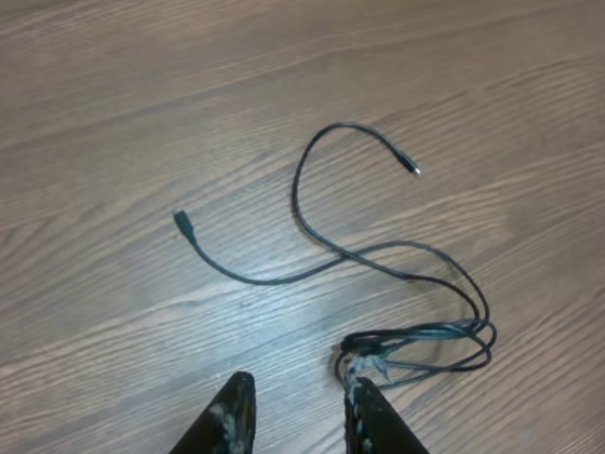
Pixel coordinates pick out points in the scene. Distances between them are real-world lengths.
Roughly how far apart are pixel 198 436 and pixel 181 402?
1.331ft

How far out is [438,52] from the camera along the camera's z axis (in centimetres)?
61.9

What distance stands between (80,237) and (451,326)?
0.357 m

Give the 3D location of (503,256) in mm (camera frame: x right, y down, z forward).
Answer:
(227, 33, 538)

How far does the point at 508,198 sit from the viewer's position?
564mm

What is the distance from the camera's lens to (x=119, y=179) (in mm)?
499

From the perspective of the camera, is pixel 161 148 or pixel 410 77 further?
pixel 410 77

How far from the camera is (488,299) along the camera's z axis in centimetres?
51.9

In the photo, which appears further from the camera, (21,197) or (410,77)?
(410,77)

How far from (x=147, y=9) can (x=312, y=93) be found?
0.222 metres

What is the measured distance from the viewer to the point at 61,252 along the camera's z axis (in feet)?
1.531

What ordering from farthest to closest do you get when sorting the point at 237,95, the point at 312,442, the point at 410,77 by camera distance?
1. the point at 410,77
2. the point at 237,95
3. the point at 312,442

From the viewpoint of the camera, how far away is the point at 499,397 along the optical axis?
48.6 centimetres

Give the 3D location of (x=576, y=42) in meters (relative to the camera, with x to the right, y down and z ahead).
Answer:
(0.385, -0.260, 0.665)

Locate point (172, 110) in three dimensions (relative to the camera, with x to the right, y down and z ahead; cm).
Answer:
(-14.4, -13.0, 53.5)

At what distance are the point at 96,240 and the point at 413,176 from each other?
347 millimetres

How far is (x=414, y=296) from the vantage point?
507mm

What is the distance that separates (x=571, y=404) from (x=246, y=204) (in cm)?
40.1

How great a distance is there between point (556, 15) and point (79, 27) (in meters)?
0.636

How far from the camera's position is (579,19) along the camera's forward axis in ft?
2.233

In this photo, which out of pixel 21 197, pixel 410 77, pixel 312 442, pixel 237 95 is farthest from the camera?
pixel 410 77

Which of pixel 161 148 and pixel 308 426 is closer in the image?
pixel 308 426

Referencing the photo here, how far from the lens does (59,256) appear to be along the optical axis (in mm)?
465
